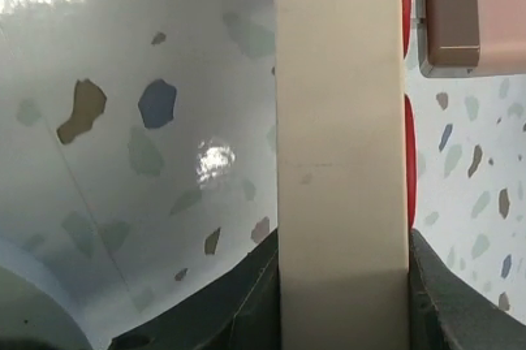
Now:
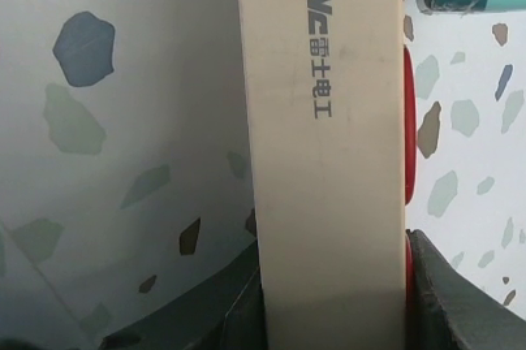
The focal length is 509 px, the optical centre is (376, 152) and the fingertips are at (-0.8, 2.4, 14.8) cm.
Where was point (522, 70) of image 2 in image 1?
[460, 129]
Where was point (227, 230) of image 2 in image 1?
[238, 238]
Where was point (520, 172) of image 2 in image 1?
[459, 209]
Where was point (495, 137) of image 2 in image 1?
[439, 180]
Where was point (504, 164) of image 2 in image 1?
[447, 202]
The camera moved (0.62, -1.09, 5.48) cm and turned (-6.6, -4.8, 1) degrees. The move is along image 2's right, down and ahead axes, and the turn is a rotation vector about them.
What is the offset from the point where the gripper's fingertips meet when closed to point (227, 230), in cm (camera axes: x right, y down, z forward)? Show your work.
In image 1: (238, 238)
Lens distortion: small
Without the rotation = (238, 238) rotated by (6.6, 4.8, -1) degrees = (285, 179)
Shift in x = 285 - 227 = 58 px
Pixels from centre = 285 - 376 = -91 px
Depth = (focal length * move right - pixels from centre * move ahead) / shift = (509 * 0.62 - (-91) * 5.48) / 58 = (315.58 - (-498.68)) / 58 = 814.26 / 58 = 14.0 cm
Right of the camera = (x - centre x) * depth / focal length = (227 - 376) * 14.0 / 509 = -4.1 cm
Down from the camera = (y - centre y) * depth / focal length = (230 - 152) * 14.0 / 509 = 2.1 cm
Offset = (right, down, depth) - fingertips = (-4.1, 2.1, 14.0) - (-0.8, 2.4, 14.8) = (-3.3, -0.3, -0.8) cm
If I closed now, would that point be between the fingertips? maybe
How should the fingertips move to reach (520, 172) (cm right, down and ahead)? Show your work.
In image 1: (459, 209)
Lens distortion: small
Without the rotation = (459, 209) rotated by (6.6, 4.8, -1) degrees = (503, 149)
Shift in y = 149 - 172 = -23 px
Pixels from centre = 149 - 152 = -3 px
Depth = (focal length * move down - pixels from centre * move ahead) / shift = (509 * (-1.09) - (-3) * 5.48) / (-23) = (-554.81 - (-16.44)) / (-23) = -538.37 / (-23) = 23.4 cm
Right of the camera = (x - centre x) * depth / focal length = (520 - 376) * 23.4 / 509 = 6.6 cm
Down from the camera = (y - centre y) * depth / focal length = (172 - 152) * 23.4 / 509 = 0.9 cm
Offset = (right, down, depth) - fingertips = (6.6, 0.9, 23.4) - (-0.8, 2.4, 14.8) = (7.4, -1.5, 8.6) cm
If I closed now, would that point be between the fingertips? no
